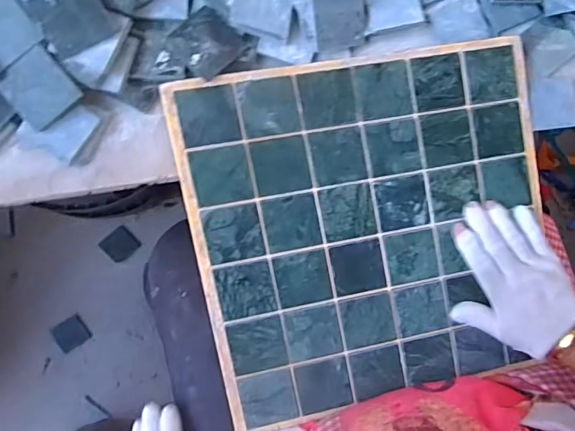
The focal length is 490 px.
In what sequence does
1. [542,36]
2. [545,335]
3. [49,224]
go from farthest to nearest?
[49,224] → [542,36] → [545,335]

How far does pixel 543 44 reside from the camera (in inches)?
17.65

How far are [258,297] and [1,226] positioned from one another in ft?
2.442

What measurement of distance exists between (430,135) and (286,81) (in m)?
0.140

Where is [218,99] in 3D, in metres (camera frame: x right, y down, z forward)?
(-0.056, -0.103, 0.461)

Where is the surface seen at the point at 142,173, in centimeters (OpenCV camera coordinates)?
(-12.5, -3.7, 48.2)

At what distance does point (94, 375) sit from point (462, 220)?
0.793 m

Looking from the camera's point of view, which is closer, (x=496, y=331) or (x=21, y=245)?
(x=496, y=331)

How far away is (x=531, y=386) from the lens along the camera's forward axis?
1.401 ft

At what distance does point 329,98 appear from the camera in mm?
450

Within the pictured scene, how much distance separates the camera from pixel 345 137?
45.1cm

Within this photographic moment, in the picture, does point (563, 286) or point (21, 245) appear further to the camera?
point (21, 245)

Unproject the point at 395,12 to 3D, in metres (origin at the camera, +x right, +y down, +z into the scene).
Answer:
(0.102, -0.187, 0.445)

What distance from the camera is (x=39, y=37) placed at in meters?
0.459

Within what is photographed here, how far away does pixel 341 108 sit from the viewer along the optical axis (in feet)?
1.470

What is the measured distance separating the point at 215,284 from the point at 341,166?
15.9 centimetres

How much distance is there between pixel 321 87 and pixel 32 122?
0.814 ft

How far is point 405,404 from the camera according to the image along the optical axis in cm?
41.0

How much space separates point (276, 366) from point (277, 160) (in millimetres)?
192

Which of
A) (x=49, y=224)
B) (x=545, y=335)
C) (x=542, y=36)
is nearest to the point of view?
(x=545, y=335)

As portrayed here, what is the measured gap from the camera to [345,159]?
45.2 cm

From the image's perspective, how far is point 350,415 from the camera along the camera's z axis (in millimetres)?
432

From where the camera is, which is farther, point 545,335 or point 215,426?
point 215,426
